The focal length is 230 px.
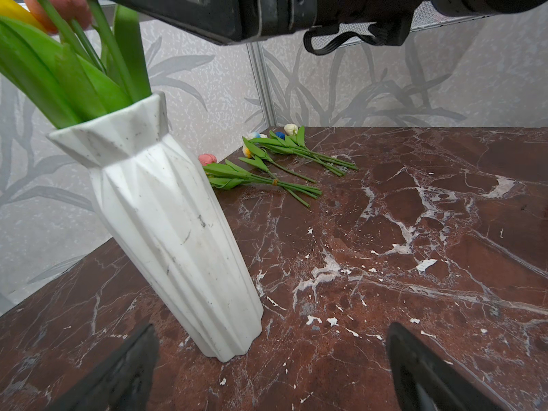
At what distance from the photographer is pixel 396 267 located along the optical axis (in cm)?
29.0

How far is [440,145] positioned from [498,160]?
0.334 feet

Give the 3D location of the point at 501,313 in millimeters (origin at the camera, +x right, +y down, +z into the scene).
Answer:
(221, 98, 225)

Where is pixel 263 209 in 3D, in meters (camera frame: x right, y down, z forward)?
(-0.020, 0.008, 0.450)

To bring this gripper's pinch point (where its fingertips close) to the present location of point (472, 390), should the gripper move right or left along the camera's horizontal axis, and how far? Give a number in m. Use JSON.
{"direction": "right", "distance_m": 0.054}

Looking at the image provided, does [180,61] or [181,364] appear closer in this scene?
[181,364]

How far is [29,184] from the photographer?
425mm

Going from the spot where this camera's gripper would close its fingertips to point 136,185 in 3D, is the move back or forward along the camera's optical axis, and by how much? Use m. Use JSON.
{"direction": "forward", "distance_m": 0.051}

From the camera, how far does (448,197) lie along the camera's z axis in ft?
1.184

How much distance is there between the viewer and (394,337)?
0.088m

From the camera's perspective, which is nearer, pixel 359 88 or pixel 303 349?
pixel 303 349

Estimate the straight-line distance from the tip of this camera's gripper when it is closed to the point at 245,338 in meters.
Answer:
0.176

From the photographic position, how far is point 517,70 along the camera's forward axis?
46.4cm

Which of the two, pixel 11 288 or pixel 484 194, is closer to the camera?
pixel 484 194

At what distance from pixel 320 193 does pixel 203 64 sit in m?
0.501

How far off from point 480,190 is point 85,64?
482mm

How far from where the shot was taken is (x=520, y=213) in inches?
12.13

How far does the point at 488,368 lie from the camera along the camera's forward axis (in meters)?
0.197

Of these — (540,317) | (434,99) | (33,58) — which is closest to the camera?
(33,58)

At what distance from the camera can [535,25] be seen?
0.424 metres

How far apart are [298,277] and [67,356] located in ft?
1.049

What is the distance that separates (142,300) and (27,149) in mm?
347

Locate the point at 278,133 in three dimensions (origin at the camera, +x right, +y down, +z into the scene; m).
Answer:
(0.013, -0.187, 0.642)

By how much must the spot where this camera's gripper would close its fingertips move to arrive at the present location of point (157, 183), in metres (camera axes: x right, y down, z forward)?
(-0.074, -0.064, 0.055)

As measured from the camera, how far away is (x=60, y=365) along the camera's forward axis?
29.3 centimetres

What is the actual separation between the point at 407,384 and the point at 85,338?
0.405 metres

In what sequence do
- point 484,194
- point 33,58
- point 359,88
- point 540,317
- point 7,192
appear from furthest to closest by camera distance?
point 359,88 → point 7,192 → point 484,194 → point 540,317 → point 33,58
